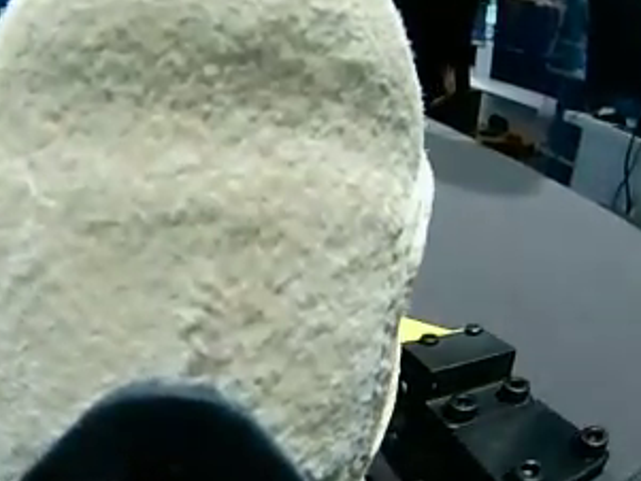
1. Which one is more distant from the lens: pixel <11, 392> or pixel <426, 475>?
Pixel <426, 475>
2. What distance is the shoe at pixel <192, 173> from the camera at (inches)?
About 2 in
3. How far is pixel <311, 137> from where the picture was taken (inches)?
About 2 in
4. What depth does the camera see pixel <194, 73> at (inches)?
About 2 in
5. Depth estimate for pixel <1, 396>, please. [inches]
About 2 in
6. What's the distance from my viewpoint to pixel <465, 284> (inches)?
About 8 in
7. How far off is pixel <307, 130> from whoever took this picture (inches)?
About 2 in
